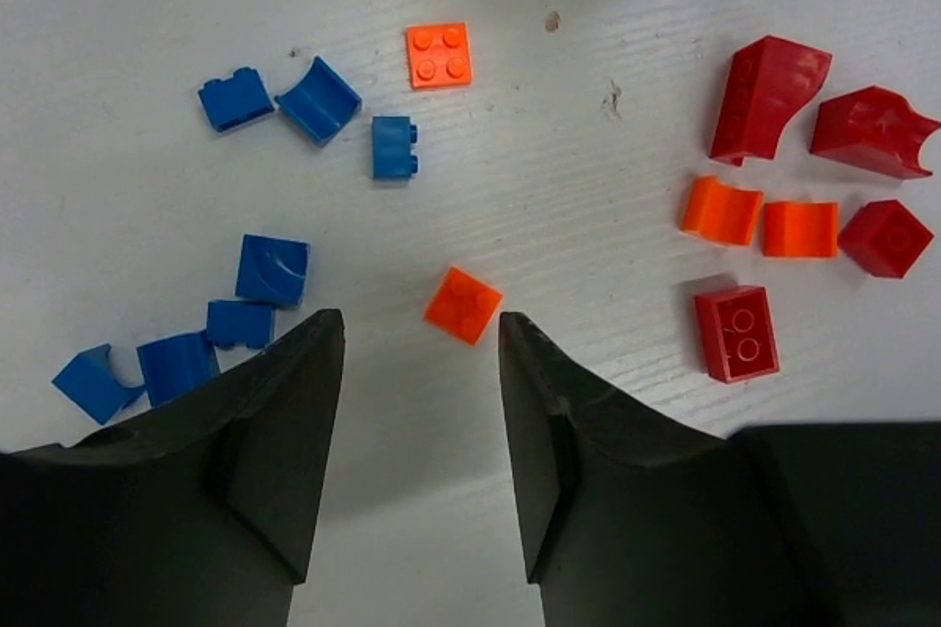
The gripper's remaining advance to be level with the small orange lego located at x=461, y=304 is 1.2 cm.
